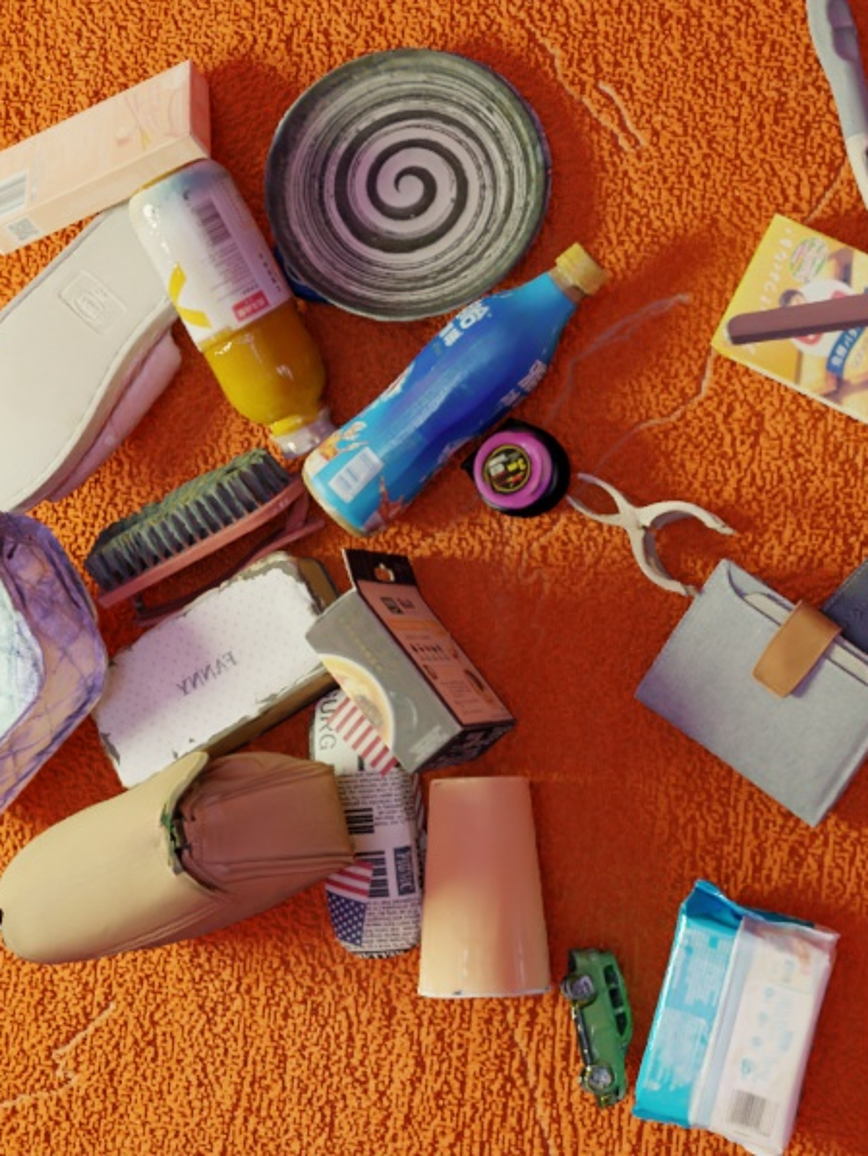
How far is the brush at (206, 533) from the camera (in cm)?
111.0
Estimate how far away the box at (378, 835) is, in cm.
107.4
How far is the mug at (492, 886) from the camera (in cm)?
103.5
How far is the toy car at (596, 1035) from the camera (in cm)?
102.1
